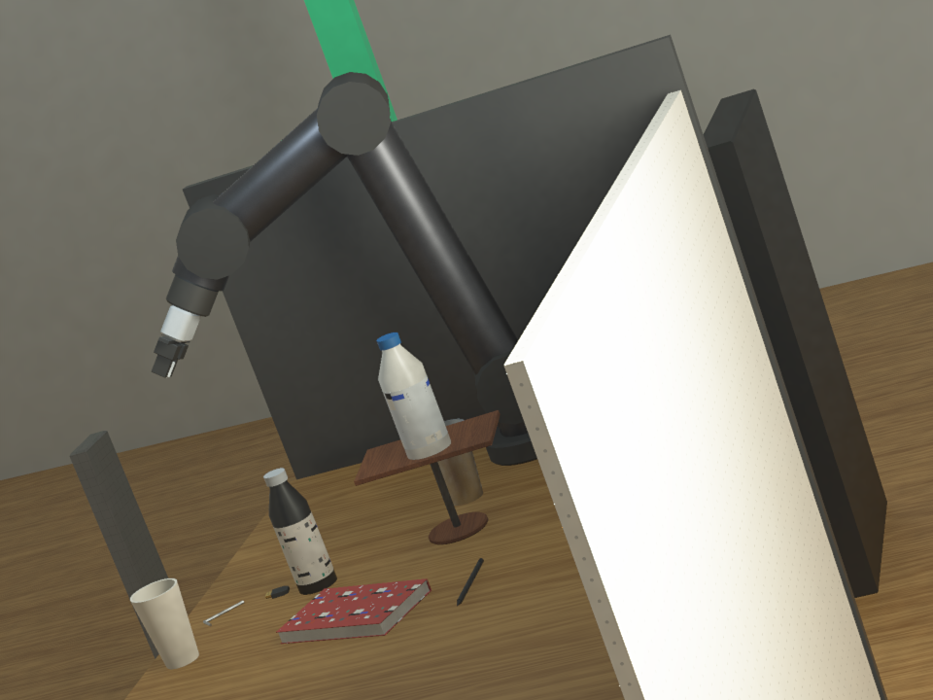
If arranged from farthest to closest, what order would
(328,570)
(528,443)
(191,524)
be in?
1. (191,524)
2. (528,443)
3. (328,570)

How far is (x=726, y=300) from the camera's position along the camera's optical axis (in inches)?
119.06

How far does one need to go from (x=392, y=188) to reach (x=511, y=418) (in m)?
0.378

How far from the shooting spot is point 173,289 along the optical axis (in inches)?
121.90

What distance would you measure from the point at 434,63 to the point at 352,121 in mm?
3326

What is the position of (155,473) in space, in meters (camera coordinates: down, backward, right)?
(0.389, -6.739, -0.979)

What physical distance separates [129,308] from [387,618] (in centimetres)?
438.6

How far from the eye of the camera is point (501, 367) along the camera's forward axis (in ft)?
10.147

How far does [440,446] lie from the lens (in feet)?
9.396

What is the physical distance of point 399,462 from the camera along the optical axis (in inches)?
113.47

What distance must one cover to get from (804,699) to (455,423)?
0.600m

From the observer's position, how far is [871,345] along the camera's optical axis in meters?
5.503

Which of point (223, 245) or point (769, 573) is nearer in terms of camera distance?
point (769, 573)

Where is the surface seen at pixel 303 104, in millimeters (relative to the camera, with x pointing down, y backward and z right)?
(-740, -6466, -491)

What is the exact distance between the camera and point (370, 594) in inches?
109.36

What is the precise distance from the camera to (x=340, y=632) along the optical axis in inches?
106.81

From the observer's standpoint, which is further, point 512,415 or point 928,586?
point 928,586

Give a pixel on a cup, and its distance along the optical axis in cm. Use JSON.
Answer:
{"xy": [166, 621], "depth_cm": 279.6}
